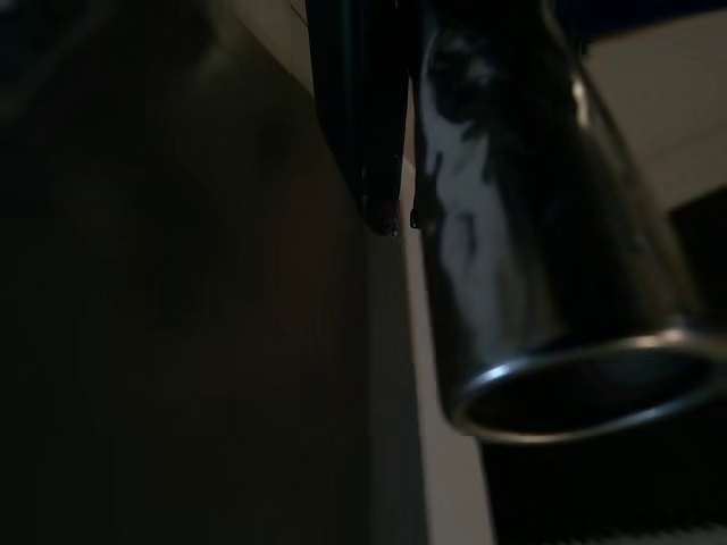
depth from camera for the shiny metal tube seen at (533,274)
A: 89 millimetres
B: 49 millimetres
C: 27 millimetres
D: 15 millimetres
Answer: B
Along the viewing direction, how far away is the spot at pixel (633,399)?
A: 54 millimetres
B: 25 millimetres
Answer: A
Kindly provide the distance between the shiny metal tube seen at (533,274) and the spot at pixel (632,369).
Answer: 18 millimetres
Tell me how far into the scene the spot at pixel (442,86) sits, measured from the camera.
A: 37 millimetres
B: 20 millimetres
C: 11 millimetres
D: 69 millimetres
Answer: D
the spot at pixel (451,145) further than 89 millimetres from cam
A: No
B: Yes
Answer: A
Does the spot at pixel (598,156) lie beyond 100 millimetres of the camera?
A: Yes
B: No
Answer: B
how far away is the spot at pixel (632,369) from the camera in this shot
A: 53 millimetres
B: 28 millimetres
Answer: A
